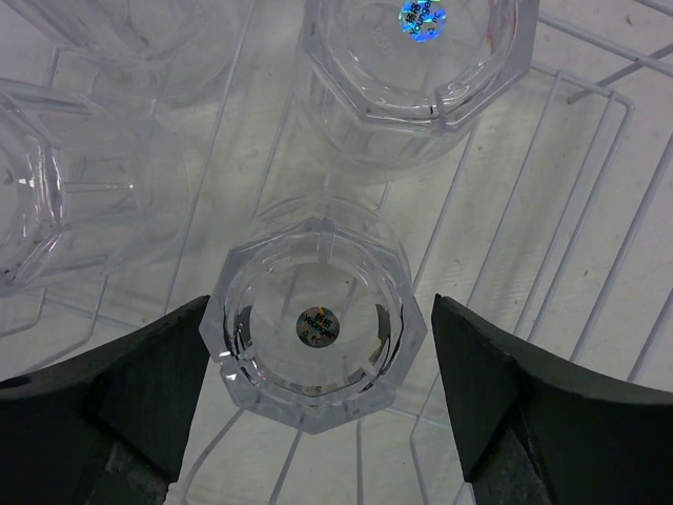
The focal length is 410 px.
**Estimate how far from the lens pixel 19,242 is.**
About 117 mm from the camera.

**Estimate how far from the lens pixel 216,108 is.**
About 214 mm from the camera.

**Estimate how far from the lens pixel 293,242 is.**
About 116 mm from the camera.

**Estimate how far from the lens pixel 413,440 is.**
About 254 mm from the camera.

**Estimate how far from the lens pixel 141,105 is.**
About 212 mm from the camera.

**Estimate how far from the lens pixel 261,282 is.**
About 119 mm from the camera.

